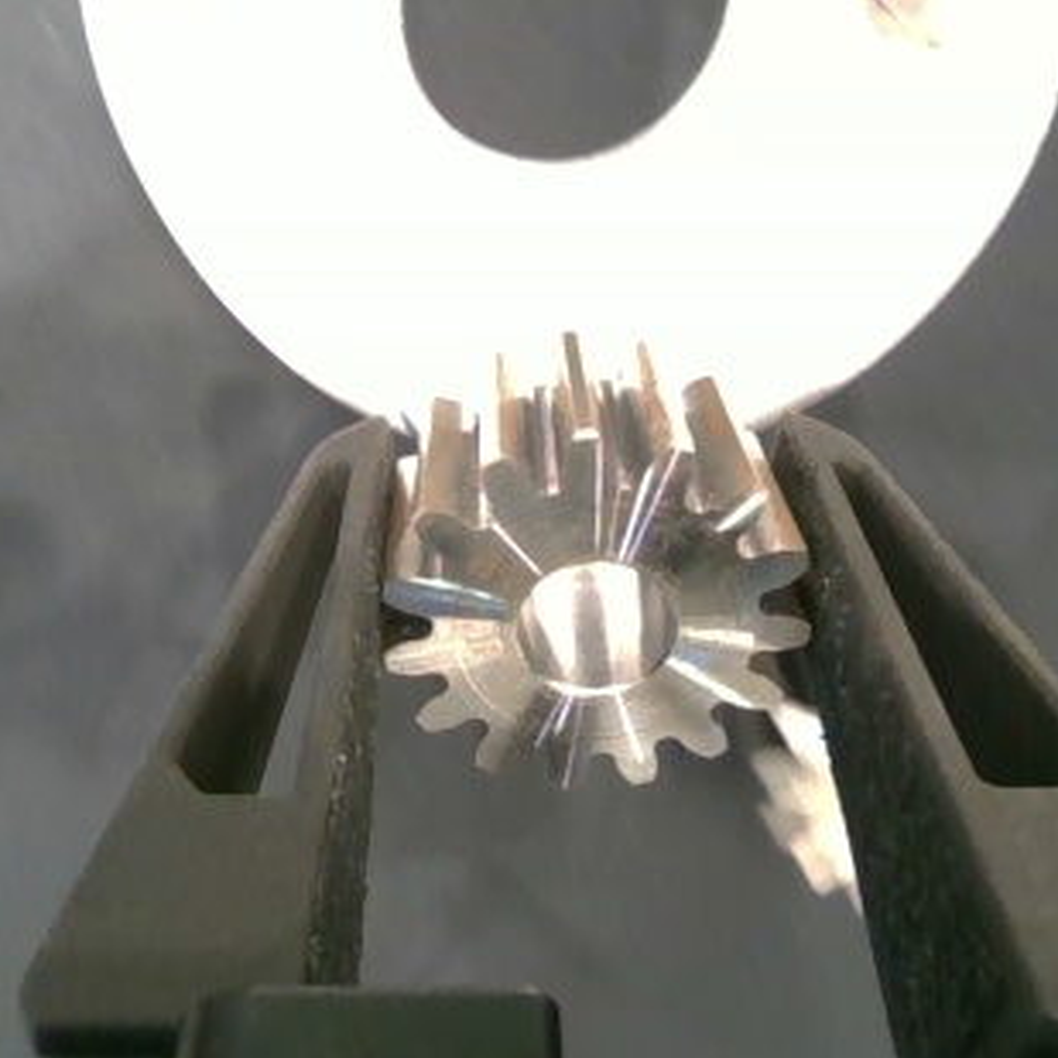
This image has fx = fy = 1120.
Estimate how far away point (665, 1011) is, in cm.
23.1
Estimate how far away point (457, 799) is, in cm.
21.3
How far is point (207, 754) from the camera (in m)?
0.081
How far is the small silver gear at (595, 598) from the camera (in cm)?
11.1
